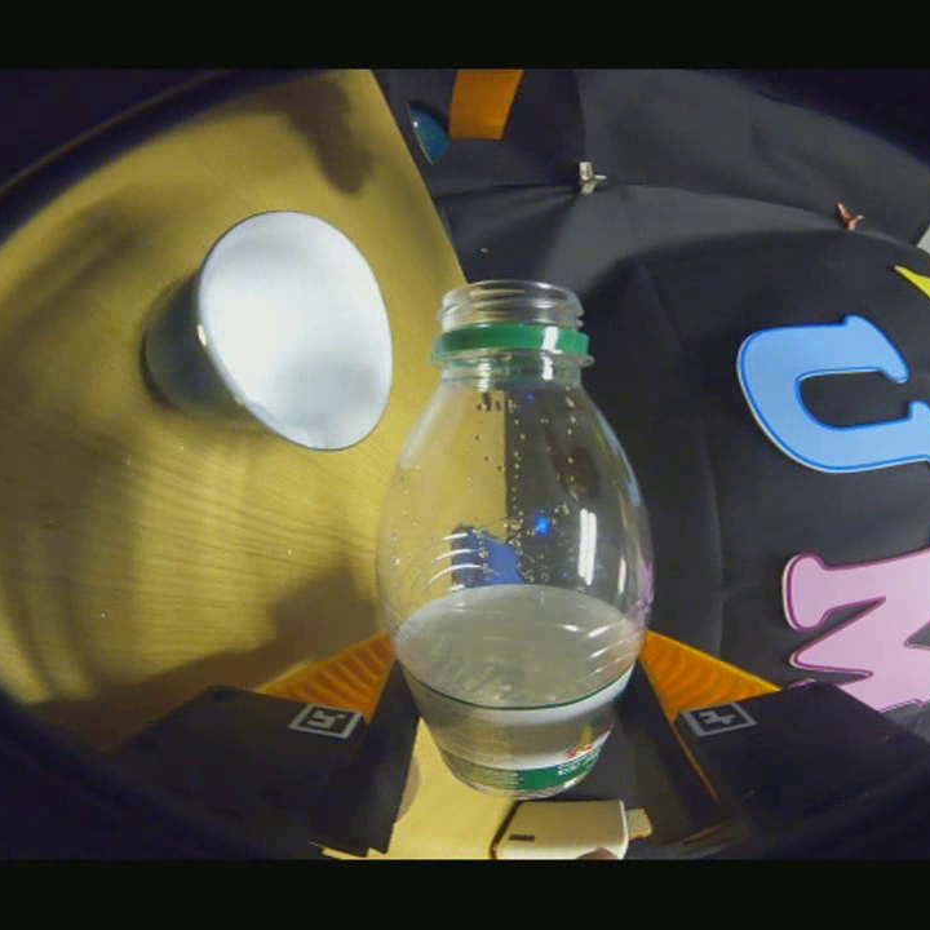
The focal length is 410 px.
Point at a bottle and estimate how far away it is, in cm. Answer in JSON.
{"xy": [514, 517], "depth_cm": 7.4}
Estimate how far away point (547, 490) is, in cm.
7.5
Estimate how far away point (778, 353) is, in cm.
42.2
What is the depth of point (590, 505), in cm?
7.7
